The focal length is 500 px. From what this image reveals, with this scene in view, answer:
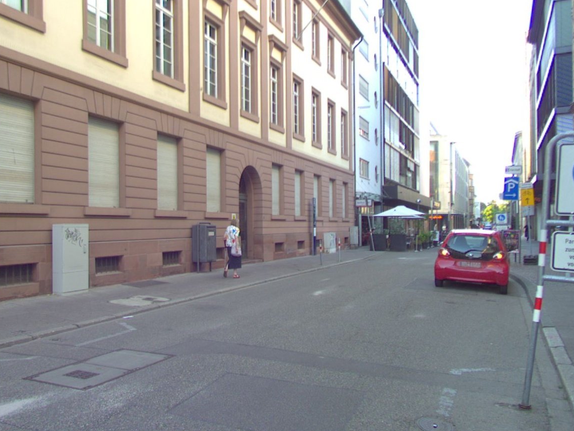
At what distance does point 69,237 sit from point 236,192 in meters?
8.68

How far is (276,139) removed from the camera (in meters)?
21.7

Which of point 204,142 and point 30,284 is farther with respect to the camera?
point 204,142

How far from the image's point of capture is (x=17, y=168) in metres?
9.45

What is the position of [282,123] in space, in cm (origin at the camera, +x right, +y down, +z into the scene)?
(-25, -401, 2248)

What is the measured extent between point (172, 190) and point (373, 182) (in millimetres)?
26707

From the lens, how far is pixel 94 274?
11052 mm

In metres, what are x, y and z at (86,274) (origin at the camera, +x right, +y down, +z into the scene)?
(-4.38, 1.26, 10.35)

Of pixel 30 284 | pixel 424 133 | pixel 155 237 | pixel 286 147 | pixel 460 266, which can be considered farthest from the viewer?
pixel 424 133

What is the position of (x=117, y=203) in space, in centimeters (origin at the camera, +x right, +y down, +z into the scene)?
(-433, -32, 1225)

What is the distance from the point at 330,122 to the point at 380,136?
1274 cm

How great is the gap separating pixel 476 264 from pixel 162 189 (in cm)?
838

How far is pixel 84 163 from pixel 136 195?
2000 millimetres

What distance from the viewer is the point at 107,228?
11.6m

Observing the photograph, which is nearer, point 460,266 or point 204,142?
point 460,266

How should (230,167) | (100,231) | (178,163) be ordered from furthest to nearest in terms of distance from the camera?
(230,167) → (178,163) → (100,231)

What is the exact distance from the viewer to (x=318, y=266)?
1971 cm

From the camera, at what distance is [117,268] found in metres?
12.0

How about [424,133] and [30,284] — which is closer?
[30,284]

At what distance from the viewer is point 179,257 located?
14.6 m

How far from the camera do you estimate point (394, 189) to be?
41395mm

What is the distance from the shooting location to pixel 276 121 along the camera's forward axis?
22397 millimetres

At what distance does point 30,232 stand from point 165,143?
18.6ft
